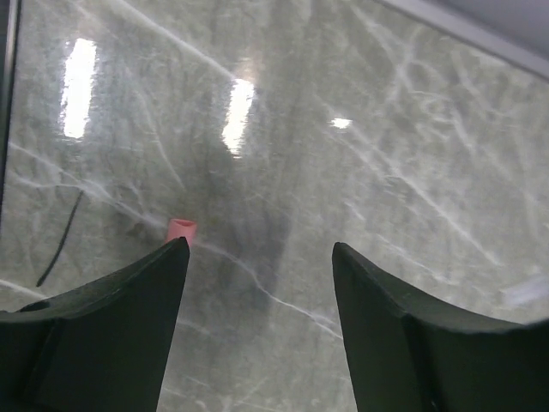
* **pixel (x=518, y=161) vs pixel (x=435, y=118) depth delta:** 3.1 cm
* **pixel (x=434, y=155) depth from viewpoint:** 21.0 cm
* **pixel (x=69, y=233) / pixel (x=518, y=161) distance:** 28.3 cm
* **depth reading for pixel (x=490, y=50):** 20.4 cm
